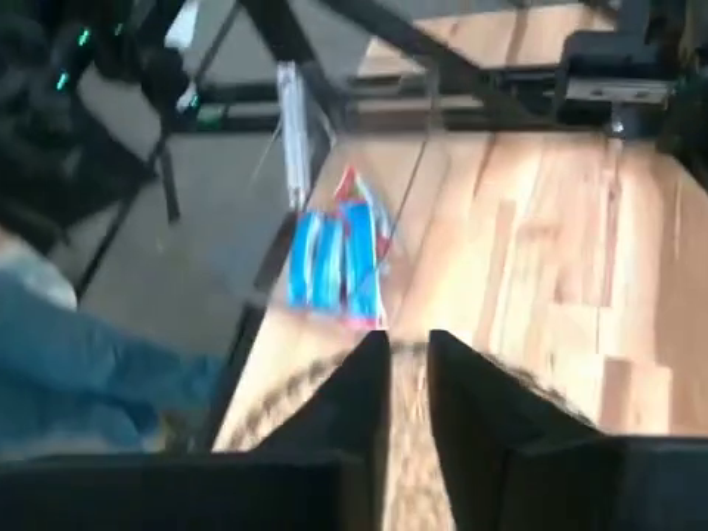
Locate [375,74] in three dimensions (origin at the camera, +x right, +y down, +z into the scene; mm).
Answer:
(26, -233, 582)

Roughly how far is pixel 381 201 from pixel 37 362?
85.4cm

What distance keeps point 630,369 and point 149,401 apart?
1.24 m

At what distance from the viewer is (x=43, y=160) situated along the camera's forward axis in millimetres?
503

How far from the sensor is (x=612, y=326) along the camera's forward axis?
370mm

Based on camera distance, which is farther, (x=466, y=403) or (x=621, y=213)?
(x=621, y=213)

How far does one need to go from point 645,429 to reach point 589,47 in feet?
0.85

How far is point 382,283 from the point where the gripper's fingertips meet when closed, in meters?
0.34

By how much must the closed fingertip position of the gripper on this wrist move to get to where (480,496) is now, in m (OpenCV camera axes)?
(0.006, 0.015, -0.039)

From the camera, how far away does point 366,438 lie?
0.06 m

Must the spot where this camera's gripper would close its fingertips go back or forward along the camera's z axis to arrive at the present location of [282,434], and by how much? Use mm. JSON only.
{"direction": "back", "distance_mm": 46}

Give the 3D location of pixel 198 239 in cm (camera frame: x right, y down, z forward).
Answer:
(-58.7, -9.8, 181.7)

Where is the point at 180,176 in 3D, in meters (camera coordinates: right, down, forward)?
(-0.735, -0.379, 2.040)

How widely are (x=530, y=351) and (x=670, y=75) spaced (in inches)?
8.82

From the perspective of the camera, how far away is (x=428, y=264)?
45.4 cm

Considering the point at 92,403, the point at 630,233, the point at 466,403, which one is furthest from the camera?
the point at 92,403

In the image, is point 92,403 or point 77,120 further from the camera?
point 92,403

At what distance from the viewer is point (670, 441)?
36mm

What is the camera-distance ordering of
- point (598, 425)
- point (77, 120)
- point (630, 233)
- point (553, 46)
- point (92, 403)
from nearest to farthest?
point (598, 425), point (630, 233), point (77, 120), point (553, 46), point (92, 403)

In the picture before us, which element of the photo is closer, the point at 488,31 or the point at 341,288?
the point at 341,288

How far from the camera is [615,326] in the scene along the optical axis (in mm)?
370

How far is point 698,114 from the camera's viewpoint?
0.747ft

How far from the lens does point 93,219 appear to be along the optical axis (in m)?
2.11

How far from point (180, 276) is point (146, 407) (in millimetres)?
557

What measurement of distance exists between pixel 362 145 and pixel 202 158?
5.433ft

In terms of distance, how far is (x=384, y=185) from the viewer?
51.9 centimetres

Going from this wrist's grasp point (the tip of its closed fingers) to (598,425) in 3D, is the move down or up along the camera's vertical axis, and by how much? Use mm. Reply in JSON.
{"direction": "down", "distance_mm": 98}
